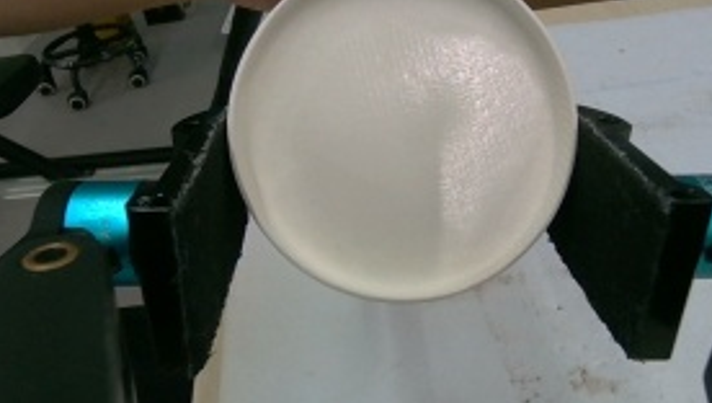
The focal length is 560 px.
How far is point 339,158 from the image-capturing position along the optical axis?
0.321 feet

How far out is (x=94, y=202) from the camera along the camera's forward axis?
0.084 m

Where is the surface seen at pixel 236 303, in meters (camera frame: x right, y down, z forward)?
(-0.068, 0.058, 0.322)

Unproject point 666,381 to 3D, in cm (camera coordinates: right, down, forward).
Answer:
(14.3, 8.2, 26.2)

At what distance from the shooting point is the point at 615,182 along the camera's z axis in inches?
3.40

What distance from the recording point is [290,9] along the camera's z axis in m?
0.097

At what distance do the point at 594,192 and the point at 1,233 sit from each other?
5.430 ft

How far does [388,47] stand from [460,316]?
0.227 meters

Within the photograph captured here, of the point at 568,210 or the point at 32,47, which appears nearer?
the point at 568,210

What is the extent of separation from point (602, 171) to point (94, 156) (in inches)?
66.98

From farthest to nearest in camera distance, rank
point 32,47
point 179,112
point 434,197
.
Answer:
point 32,47 → point 179,112 → point 434,197

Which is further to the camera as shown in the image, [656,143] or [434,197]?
[656,143]

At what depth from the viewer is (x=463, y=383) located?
0.888 feet

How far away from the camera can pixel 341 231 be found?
9.7 centimetres

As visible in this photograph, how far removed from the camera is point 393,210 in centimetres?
9.7

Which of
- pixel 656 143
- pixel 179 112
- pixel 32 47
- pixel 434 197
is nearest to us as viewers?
pixel 434 197

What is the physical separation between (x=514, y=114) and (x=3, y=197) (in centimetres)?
178.2

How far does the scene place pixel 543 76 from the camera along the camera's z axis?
97 millimetres

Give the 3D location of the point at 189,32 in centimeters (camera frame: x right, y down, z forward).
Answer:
(-71.8, -73.1, 238.1)

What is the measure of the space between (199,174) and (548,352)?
0.241 m

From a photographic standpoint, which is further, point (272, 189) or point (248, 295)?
point (248, 295)

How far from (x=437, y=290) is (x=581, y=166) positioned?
33 millimetres

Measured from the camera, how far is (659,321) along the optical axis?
7.9 cm
